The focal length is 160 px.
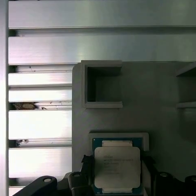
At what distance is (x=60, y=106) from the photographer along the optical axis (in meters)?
0.17

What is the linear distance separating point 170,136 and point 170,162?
0.03m

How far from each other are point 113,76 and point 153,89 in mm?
44

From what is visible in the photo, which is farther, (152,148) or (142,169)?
(152,148)

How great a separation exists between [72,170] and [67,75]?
0.10 metres

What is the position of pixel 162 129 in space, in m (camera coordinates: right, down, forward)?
(0.067, 0.033, 0.162)

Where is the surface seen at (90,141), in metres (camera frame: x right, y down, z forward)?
(-0.007, 0.041, 0.152)

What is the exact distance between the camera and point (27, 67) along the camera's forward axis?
7.06 inches

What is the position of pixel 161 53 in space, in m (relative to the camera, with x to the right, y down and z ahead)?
(0.069, -0.048, 0.171)

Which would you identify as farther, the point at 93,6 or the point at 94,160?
the point at 93,6

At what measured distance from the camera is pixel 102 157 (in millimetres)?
144

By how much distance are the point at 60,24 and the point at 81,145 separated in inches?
5.17

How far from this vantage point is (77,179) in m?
0.10

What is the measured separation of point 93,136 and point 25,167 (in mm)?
84

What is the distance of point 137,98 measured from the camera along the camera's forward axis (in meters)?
0.17

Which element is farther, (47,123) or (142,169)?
(47,123)

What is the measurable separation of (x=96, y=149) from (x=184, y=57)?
0.13 m

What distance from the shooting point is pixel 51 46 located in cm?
17.7

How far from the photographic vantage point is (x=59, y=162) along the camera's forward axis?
0.17 metres

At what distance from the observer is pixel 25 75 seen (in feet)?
0.58

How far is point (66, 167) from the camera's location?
170 millimetres
